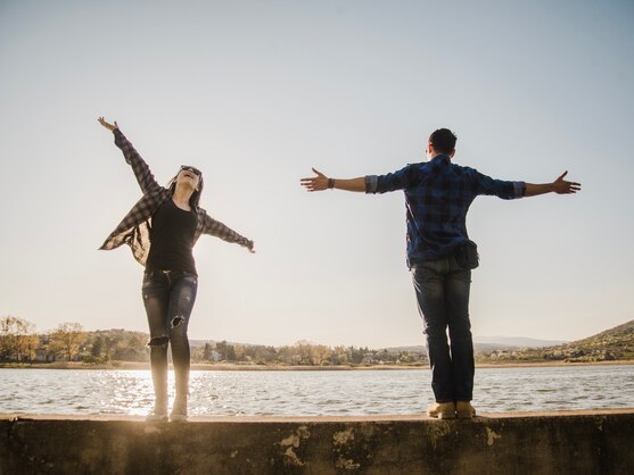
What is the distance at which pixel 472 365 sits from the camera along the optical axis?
3.64 meters

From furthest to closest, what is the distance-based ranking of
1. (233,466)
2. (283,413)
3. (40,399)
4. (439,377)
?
(40,399) > (283,413) > (439,377) > (233,466)

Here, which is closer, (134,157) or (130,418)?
(130,418)

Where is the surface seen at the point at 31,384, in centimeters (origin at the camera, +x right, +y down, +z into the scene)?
(-4178, 2158, 6635)

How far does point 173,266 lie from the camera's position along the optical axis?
3.98m

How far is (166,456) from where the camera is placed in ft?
9.91

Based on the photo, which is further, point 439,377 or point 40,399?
point 40,399

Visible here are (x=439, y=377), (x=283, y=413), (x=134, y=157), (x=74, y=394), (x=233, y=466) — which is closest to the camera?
(x=233, y=466)

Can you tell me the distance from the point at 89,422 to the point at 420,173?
3218mm

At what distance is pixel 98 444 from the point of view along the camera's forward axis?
307cm

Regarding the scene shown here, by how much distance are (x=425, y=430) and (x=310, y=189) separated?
209cm

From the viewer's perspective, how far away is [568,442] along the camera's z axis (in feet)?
10.3

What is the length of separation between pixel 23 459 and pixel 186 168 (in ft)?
8.92

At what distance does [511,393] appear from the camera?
136ft

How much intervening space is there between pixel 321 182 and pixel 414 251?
1.01 m

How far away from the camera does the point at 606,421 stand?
10.6 ft

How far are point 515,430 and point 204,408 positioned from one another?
122ft

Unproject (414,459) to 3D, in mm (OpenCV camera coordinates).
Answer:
(671, 1523, 3032)

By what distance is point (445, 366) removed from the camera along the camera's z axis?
3596 millimetres

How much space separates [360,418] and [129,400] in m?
48.7

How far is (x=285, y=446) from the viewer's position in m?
3.02

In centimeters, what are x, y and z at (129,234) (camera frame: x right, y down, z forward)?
(-176, -3, 423)

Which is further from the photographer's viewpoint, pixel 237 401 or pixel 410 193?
pixel 237 401
